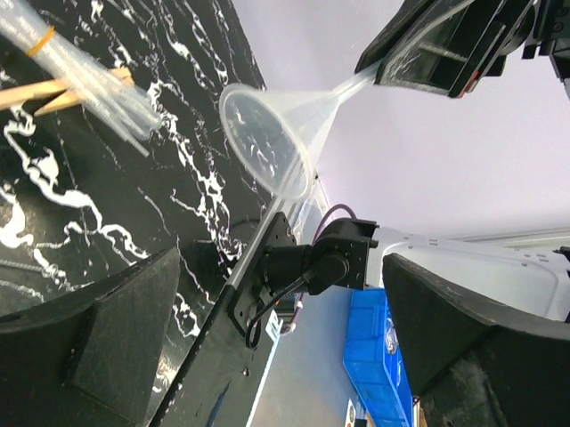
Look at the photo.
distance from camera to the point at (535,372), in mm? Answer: 60 millimetres
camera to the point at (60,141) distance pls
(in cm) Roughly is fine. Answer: 24 centimetres
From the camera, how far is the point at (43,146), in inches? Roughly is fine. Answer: 9 inches
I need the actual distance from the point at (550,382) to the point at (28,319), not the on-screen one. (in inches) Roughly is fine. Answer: 4 inches
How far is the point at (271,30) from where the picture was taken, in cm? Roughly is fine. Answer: 58 centimetres
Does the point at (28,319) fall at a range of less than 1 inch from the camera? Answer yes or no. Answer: no
